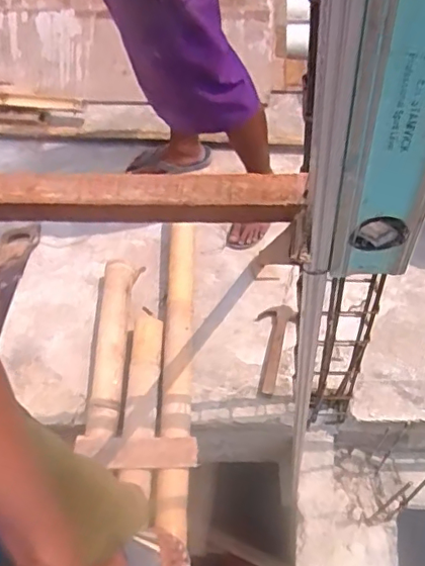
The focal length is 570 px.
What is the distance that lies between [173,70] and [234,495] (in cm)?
163.8

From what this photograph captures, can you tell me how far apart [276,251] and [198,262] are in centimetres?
25.7

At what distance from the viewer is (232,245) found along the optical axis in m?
1.794

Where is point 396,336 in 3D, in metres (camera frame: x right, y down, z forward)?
(0.529, 0.155, 1.577)

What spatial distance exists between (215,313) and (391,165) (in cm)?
137.5

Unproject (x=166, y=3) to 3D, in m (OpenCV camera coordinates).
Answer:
(-0.086, -0.555, 1.231)

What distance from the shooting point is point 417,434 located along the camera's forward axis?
152.4 cm

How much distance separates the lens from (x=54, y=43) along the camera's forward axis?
87.32 inches

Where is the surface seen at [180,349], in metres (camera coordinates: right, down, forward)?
(-0.083, 0.186, 1.553)

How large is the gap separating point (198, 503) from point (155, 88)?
1.649 meters

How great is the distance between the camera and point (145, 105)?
214.6 centimetres

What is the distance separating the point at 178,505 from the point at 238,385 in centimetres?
36.8

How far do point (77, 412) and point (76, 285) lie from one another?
0.431 m

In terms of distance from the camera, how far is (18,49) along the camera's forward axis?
2.227 meters

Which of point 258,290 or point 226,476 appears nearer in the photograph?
point 258,290

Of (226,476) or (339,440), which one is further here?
(226,476)

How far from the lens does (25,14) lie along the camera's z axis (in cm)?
222.0

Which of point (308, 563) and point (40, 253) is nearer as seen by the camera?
point (308, 563)

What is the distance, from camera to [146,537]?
123.9 cm

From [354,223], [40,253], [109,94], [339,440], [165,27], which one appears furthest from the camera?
[109,94]

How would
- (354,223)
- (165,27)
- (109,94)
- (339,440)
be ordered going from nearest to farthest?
(354,223) < (165,27) < (339,440) < (109,94)

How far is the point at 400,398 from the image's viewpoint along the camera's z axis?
4.862 feet

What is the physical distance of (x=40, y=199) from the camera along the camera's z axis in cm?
50.6
